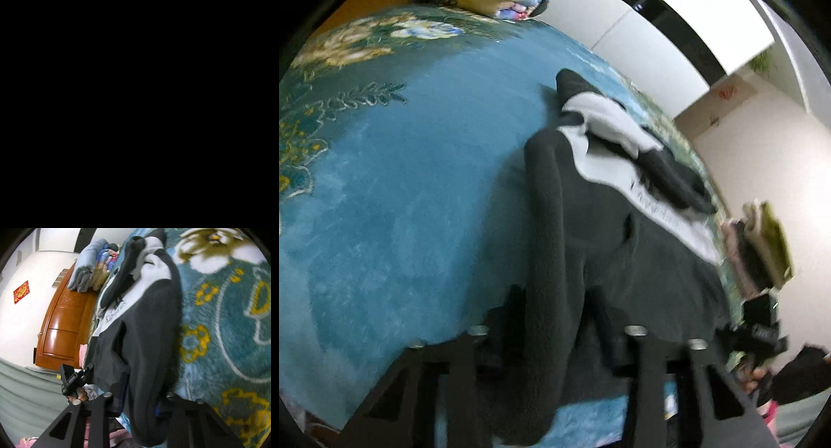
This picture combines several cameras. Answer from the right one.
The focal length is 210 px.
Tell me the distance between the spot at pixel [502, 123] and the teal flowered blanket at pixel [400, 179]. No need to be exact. ~13 centimetres
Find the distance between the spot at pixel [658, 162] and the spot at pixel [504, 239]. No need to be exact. ~25 centimetres
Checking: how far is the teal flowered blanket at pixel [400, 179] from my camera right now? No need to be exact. ~12 centimetres
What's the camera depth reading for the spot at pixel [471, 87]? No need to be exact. ~20 centimetres
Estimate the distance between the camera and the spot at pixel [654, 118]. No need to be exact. ~76 centimetres
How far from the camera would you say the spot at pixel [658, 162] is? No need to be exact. ~27 centimetres
